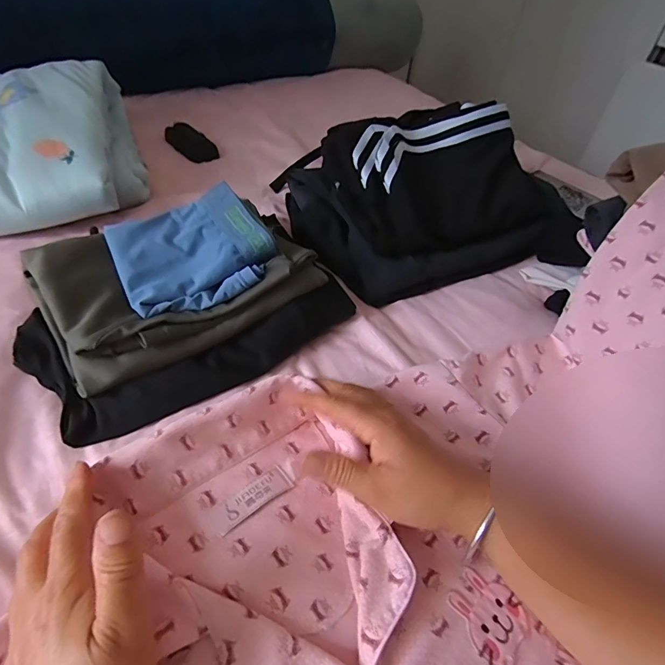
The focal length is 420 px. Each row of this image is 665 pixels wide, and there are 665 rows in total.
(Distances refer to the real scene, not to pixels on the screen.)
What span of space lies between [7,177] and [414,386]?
1.593ft

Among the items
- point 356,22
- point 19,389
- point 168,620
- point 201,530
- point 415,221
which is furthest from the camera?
point 356,22

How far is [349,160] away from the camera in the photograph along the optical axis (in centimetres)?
50.6

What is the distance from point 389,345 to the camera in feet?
1.371

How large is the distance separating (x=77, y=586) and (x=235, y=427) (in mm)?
135

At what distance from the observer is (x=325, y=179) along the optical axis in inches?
21.94

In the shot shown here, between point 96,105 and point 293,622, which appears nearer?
point 293,622

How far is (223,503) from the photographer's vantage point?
0.292m

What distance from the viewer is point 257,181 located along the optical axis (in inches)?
25.55

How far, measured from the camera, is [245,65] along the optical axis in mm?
973

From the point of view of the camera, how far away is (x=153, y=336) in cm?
34.7

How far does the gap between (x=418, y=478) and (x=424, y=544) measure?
6.3 cm

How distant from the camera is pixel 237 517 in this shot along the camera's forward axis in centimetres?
28.6

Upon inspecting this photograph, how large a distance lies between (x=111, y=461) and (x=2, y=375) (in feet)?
0.475

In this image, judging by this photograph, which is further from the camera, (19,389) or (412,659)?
(19,389)

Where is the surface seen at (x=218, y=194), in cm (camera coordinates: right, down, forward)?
(-11.7, -14.3, 43.5)

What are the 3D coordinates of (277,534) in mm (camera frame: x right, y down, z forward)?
(-37, 135, 283)

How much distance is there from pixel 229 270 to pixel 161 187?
305mm

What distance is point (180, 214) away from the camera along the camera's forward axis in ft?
1.414

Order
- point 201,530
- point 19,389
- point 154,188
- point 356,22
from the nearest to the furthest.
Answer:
point 201,530 → point 19,389 → point 154,188 → point 356,22

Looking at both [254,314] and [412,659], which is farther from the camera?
[254,314]

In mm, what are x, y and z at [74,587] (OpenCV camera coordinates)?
(-128, 126, 210)

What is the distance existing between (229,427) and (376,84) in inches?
36.52
